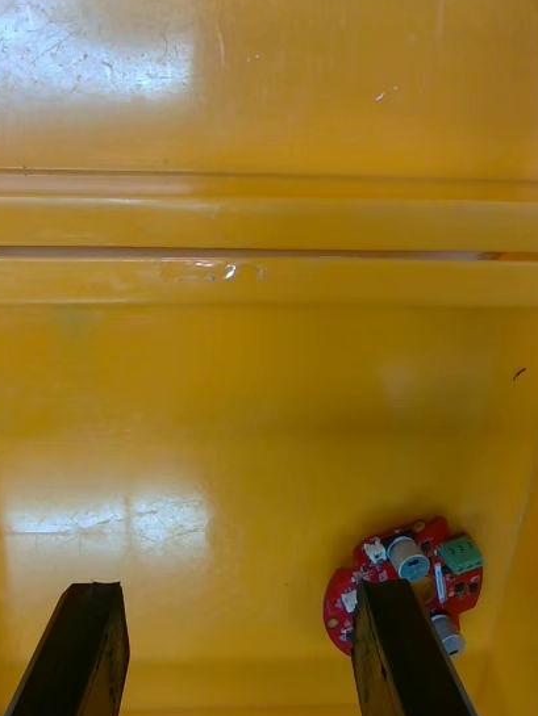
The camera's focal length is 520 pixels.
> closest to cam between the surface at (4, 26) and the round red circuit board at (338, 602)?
That would be the surface at (4, 26).
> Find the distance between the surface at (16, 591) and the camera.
It's 271 mm away.
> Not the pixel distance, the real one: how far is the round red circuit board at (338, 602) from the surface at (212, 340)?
My estimate is 151 mm.
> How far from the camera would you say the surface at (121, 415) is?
Its depth is about 238 mm.
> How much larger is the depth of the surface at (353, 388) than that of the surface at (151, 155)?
Approximately 43 mm.
